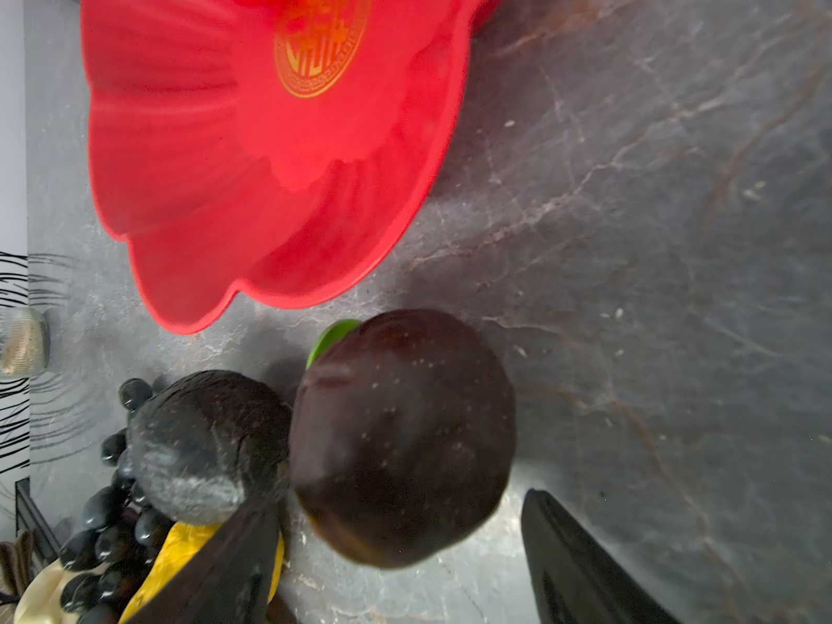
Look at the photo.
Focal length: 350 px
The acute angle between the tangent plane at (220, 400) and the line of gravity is 13°.
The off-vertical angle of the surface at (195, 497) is 64°.
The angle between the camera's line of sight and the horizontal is 58°.
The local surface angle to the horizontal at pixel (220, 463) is 29°.
